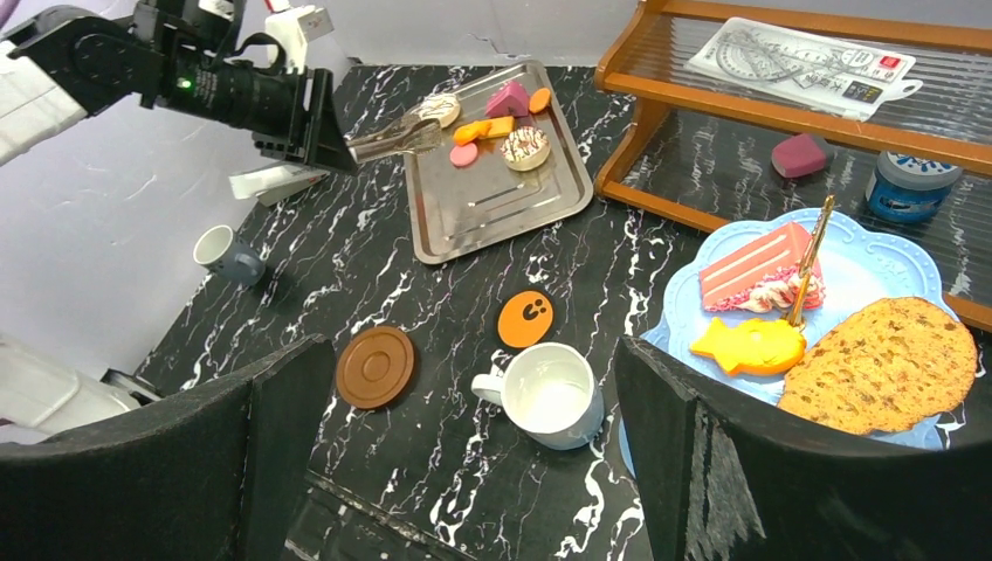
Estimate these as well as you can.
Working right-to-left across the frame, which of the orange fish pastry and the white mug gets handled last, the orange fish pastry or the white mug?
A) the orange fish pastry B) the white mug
B) the white mug
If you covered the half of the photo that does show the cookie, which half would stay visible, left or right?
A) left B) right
A) left
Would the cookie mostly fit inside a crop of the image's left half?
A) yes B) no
B) no
